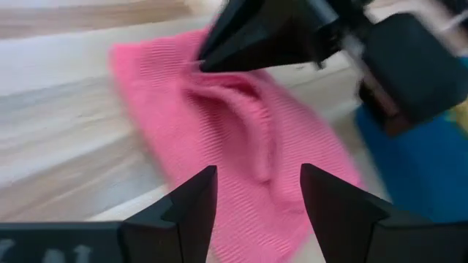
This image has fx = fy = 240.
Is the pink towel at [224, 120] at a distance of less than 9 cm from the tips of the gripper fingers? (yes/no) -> Yes.
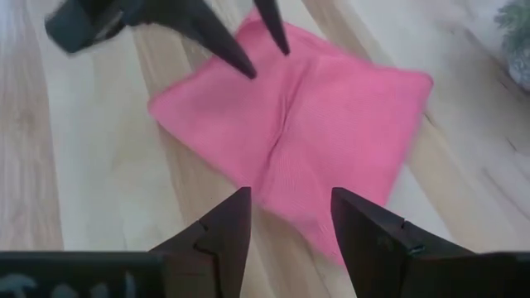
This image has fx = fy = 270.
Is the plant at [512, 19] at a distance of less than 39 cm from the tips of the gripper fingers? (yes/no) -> Yes.
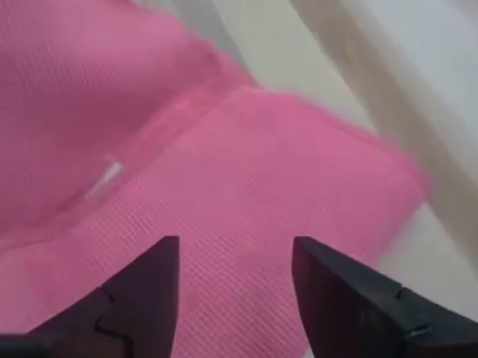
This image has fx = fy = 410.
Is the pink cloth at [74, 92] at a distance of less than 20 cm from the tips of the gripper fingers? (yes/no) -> Yes.
